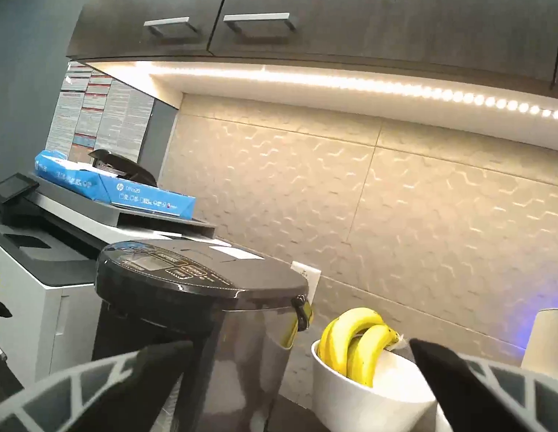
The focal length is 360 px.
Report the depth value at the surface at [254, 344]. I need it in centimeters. roughly 38.5 cm
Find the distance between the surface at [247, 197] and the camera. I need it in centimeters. roughly 91.2 cm
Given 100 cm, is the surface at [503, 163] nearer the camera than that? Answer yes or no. yes
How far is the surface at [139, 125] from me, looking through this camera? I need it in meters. roughly 1.181 m
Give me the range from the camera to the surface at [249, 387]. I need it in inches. roughly 15.7 in
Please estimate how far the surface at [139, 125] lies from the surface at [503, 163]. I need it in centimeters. roughly 105.4 cm
